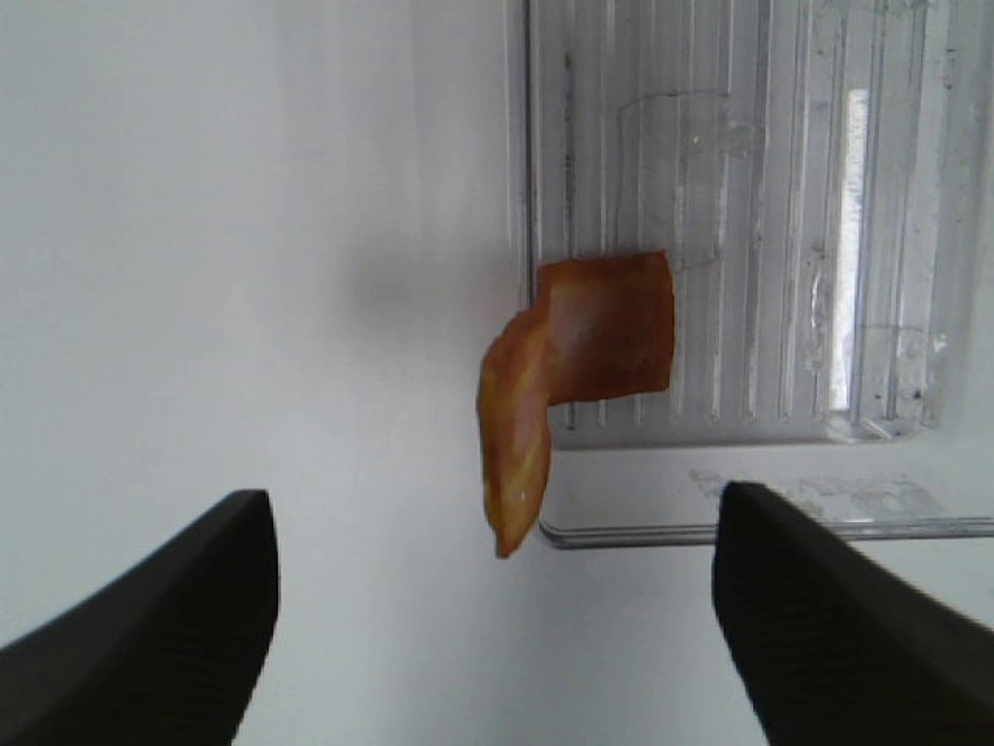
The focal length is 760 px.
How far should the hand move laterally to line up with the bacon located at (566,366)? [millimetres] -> right 23 millimetres
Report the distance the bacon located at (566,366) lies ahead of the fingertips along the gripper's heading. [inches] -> 4.3 inches
